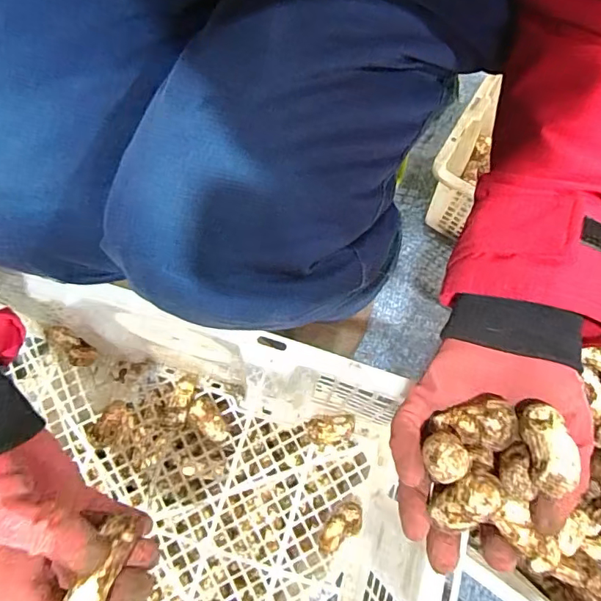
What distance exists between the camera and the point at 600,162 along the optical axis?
0.881 feet

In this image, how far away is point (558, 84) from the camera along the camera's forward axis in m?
0.275

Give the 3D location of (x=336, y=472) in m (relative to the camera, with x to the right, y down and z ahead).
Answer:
(0.035, 0.164, 0.476)

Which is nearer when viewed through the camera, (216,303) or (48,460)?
(216,303)

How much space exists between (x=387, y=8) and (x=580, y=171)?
139mm

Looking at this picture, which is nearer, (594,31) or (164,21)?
(594,31)

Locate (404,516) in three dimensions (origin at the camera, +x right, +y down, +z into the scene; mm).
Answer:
(58, 121, 277)

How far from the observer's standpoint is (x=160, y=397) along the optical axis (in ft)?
1.601

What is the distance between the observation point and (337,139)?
239mm

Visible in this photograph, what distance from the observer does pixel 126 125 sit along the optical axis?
11.21 inches

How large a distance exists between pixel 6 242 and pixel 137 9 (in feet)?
0.502

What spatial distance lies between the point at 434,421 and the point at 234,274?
15.3cm

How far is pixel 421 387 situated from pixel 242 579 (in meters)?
0.279

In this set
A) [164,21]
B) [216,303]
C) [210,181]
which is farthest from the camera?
[164,21]

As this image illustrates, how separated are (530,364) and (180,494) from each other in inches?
13.46

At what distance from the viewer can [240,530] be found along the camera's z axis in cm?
46.2

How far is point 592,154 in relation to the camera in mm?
269

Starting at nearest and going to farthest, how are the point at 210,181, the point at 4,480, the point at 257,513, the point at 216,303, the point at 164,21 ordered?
the point at 210,181 → the point at 216,303 → the point at 4,480 → the point at 164,21 → the point at 257,513

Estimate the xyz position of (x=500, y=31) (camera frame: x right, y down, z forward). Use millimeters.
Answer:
(126, -170, 303)

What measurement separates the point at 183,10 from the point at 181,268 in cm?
18.4

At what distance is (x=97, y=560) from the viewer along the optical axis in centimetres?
28.1

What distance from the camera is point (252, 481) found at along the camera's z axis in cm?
47.2

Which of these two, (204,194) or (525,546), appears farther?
(525,546)
